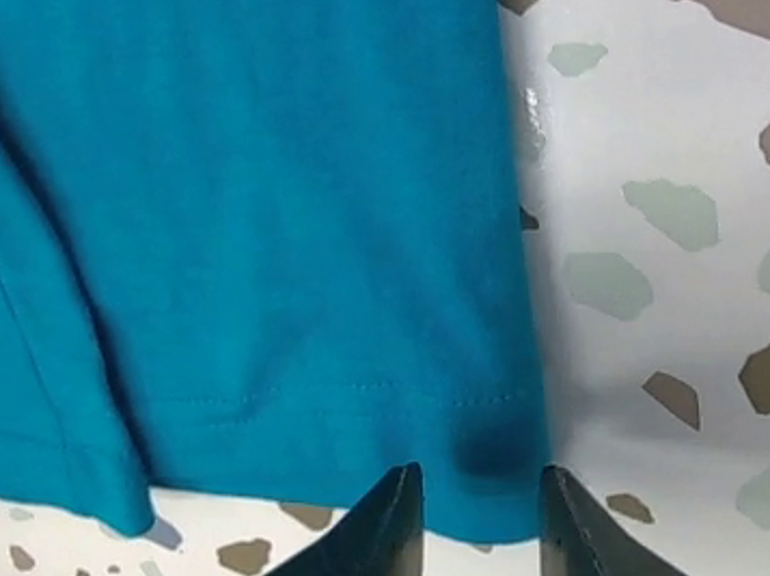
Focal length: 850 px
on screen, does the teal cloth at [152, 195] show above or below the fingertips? The teal cloth at [152, 195] appears above the fingertips in the image.
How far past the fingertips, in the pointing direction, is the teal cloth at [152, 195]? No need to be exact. It's 5 cm.
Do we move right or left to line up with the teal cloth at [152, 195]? Left.
